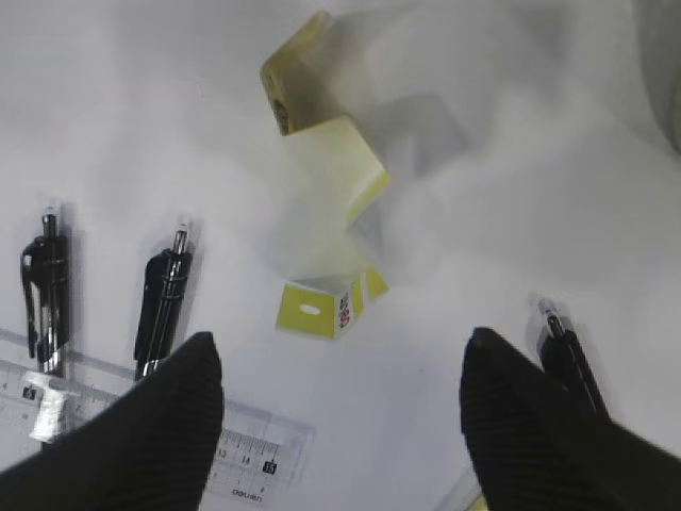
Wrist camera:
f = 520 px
A string stretched from the yellow waste paper located at 325,213 to the spot at pixel 568,323 would measure 4.1 in.
The spot at pixel 613,295 sits 7.9 in from the camera.
From where the picture was taken, the yellow waste paper located at 325,213 is about 7.9 in away.
The spot at pixel 294,61 has a depth from the camera of 7.4 in.
From where the picture was taken, the spot at pixel 481,273 is about 8.0 in away.
The vector from the spot at pixel 199,266 to the spot at pixel 294,61 has a length of 3.4 in.
From the viewpoint of this photo, the spot at pixel 568,323 is 8.1 in away.
